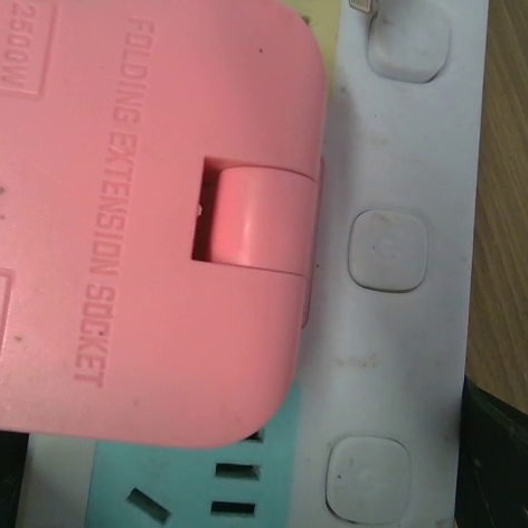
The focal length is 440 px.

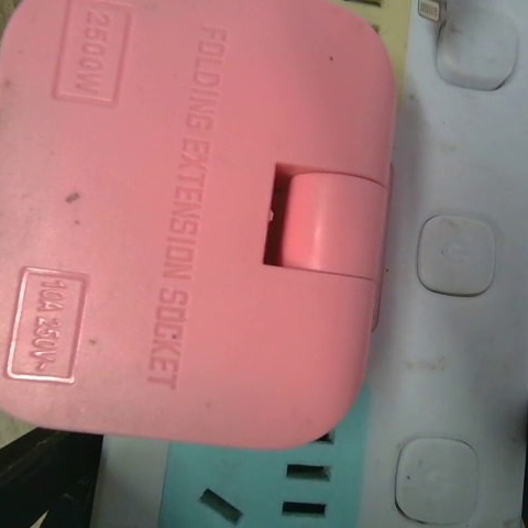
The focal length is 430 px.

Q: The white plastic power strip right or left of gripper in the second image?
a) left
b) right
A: b) right
